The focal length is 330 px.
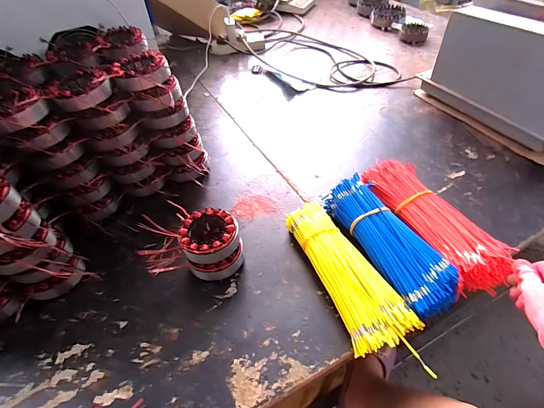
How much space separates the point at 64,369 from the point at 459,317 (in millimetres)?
876

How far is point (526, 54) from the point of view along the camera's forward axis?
0.628m

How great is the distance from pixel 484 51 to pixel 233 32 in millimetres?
693

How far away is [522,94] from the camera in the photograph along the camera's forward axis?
652 mm

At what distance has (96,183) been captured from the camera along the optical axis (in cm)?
57.1

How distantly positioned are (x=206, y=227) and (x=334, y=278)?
0.216 metres

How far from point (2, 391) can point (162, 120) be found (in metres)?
0.446

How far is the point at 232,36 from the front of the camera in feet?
3.425

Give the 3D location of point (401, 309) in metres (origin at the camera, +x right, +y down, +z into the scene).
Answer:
(0.162, 0.132, 0.405)

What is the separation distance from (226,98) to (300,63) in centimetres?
27.4

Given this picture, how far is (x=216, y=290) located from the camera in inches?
19.41

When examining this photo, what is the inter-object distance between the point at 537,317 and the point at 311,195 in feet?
1.200

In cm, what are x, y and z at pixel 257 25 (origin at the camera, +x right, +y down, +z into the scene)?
(-5.1, -64.5, 122.1)

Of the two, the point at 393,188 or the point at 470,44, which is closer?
the point at 393,188

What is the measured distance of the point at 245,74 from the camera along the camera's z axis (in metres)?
0.976

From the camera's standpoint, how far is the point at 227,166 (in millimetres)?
693

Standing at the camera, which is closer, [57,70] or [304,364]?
[304,364]

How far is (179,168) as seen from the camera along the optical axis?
0.652m

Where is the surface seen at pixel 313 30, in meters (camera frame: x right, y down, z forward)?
(0.144, -0.600, 1.163)

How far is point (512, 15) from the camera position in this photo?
64.3 cm

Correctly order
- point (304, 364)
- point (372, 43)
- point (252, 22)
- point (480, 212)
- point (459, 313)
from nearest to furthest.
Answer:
point (304, 364) < point (480, 212) < point (459, 313) < point (372, 43) < point (252, 22)

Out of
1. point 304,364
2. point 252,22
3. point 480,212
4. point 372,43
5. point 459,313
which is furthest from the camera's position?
point 252,22
